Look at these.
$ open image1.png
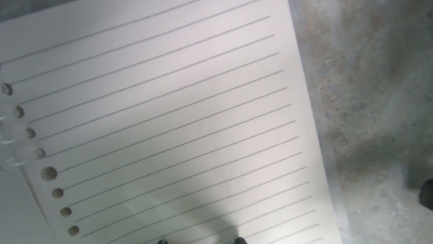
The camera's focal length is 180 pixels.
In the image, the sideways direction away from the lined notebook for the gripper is right.
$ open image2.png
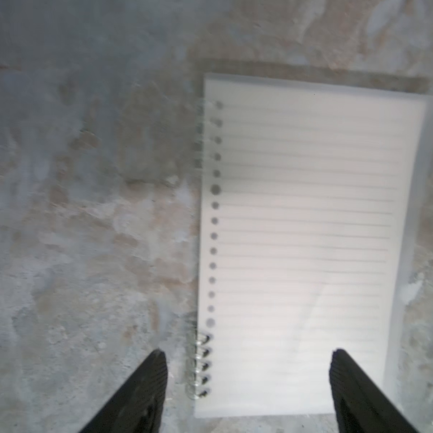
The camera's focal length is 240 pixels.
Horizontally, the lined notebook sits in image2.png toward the right.
